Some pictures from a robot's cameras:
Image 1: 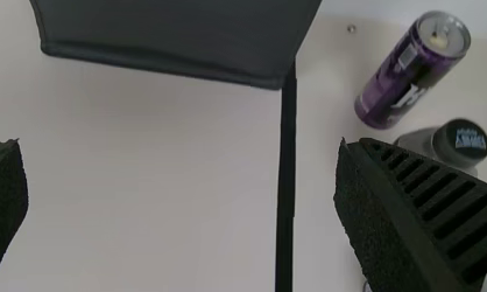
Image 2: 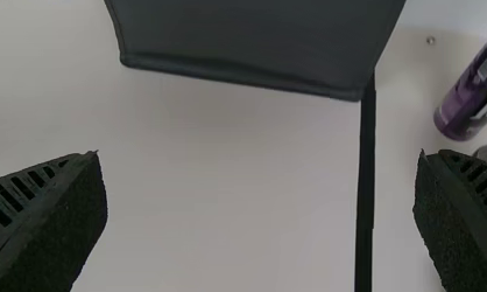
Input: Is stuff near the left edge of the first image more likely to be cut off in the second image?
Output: no
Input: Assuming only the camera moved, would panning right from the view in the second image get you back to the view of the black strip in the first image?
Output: yes
